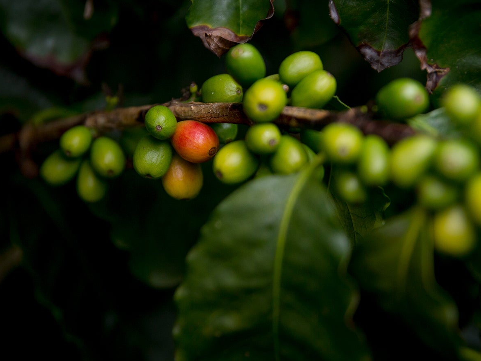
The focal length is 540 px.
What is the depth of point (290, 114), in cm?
16.4
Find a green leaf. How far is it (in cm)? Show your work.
Pixel: (269, 278)
Edges: (233, 358), (310, 170)
Apparent span = √((310 − 233)² + (358 − 170)²) = 203 px
Physical span ≈ 5.8 cm
Depth = focal length × physical span / apparent span = 540 × 5.8 / 203 = 15.4 cm
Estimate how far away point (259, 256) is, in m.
0.153
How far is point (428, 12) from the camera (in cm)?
17.8
